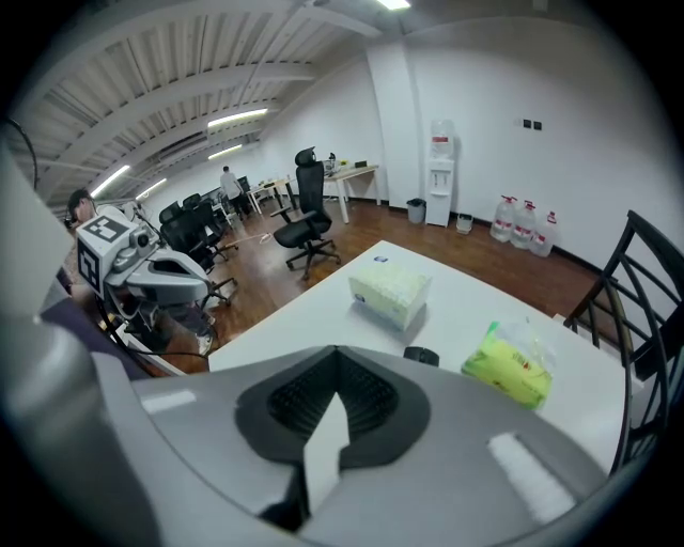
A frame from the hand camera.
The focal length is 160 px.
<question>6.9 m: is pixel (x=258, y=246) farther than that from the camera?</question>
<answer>no</answer>
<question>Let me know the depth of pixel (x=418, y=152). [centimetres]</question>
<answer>175.4 cm.</answer>
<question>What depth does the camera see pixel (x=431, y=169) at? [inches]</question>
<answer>That's 64.1 in.</answer>
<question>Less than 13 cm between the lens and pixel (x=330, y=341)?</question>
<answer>no</answer>
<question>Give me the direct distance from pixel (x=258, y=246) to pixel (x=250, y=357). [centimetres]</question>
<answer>It comes to 286.0 cm.</answer>
